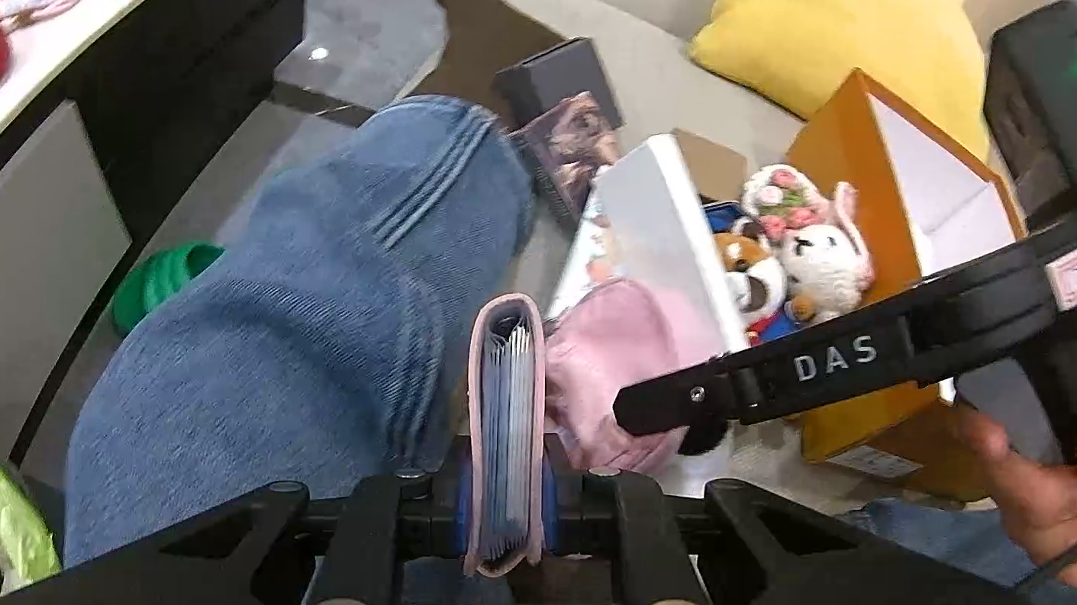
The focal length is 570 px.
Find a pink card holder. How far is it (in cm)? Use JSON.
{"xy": [505, 414], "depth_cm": 13.9}
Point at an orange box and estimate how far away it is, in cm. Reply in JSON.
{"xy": [912, 231], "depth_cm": 28.6}
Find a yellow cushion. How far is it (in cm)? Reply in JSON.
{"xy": [828, 10], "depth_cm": 47.8}
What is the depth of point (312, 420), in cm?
16.4
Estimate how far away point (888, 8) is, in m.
0.483
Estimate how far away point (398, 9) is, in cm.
111.0
